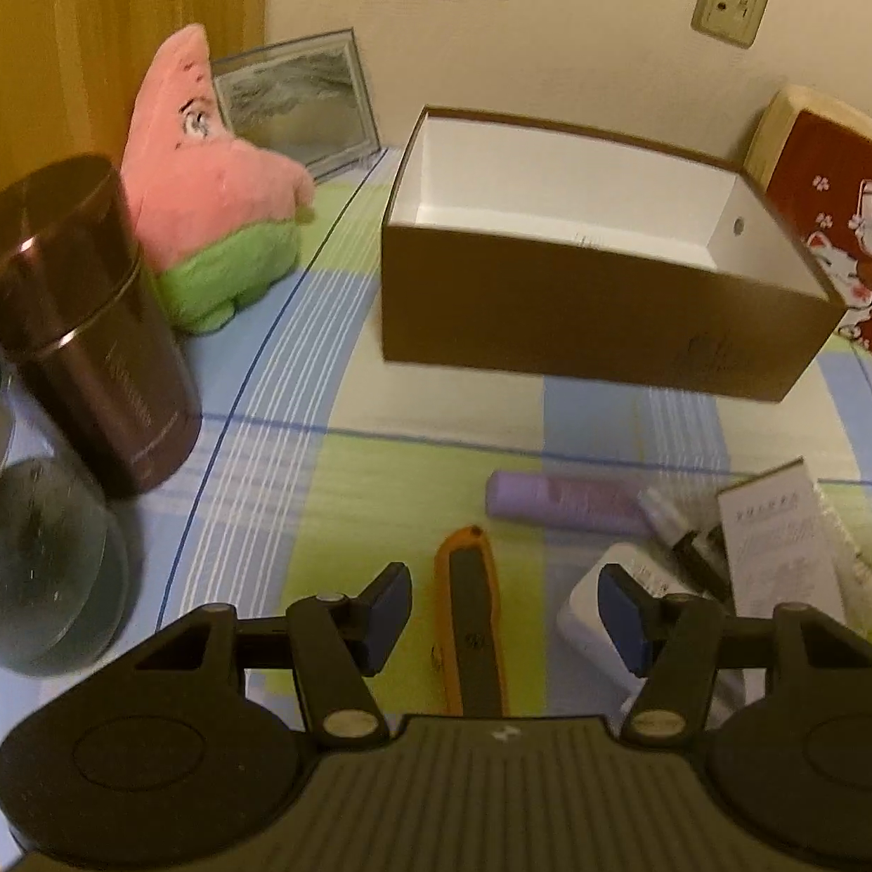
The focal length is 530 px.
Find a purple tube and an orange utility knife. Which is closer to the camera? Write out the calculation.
Purple tube: pixel (595, 505), depth ≈ 31.6 cm
Orange utility knife: pixel (466, 603), depth ≈ 26.4 cm
Depths: 26.4 < 31.6
Closer to the camera: orange utility knife
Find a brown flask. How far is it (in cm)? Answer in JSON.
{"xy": [95, 388], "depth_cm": 21.0}
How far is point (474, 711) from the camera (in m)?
0.230
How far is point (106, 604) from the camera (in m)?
0.203
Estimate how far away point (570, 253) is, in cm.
29.9
